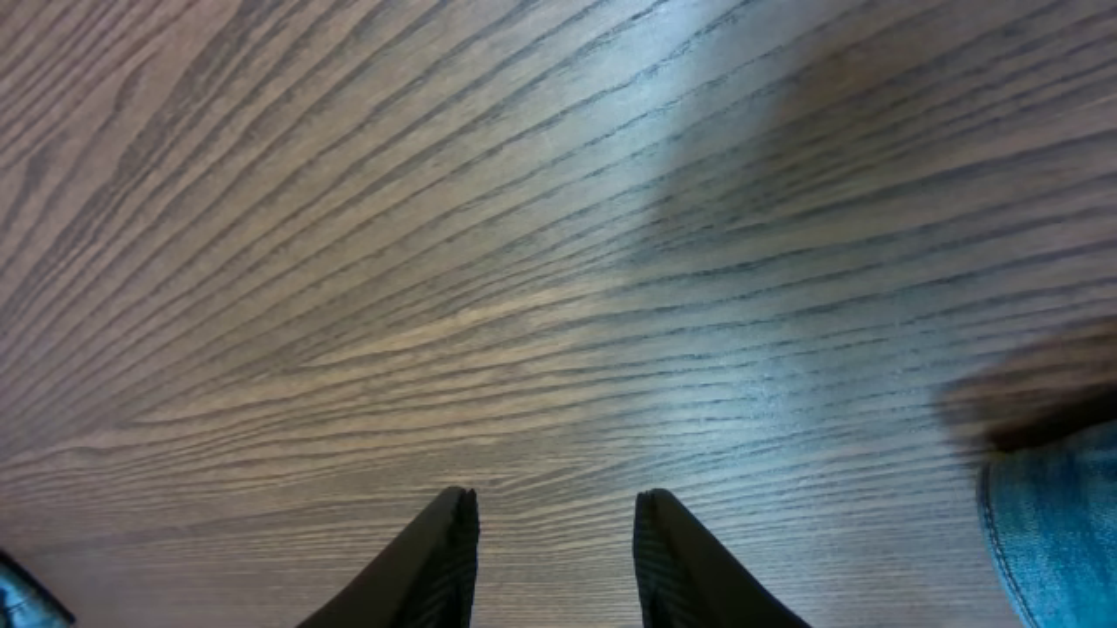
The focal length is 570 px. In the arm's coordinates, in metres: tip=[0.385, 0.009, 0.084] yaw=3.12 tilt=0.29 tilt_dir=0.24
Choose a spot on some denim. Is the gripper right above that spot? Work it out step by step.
Denim: pixel (1049, 485)
Going straight down, the gripper lands at: (640, 286)
Error right in the picture ~ 0.107 m
Error up in the picture ~ -0.025 m
Picture right, in the arm's axes = (cos(yaw), sin(yaw)) = (cos(3.12), sin(3.12)) = (-1.000, 0.022)
Picture up, in the arm's axes = (-sin(yaw), cos(yaw)) = (-0.022, -1.000)
Move = error right * picture right + error up * picture up = 0.107 * (-1.000, 0.022) + (-0.025) * (-0.022, -1.000) = (-0.106, 0.027) m
Goal = tip + move = (0.385, 0.009) + (-0.106, 0.027) = (0.279, 0.036) m
Distance to move = sqrt((-0.106)**2 + 0.027**2) = 0.109 m
Lined up (within 0.02 m)? 0.109 >= 0.02, so no
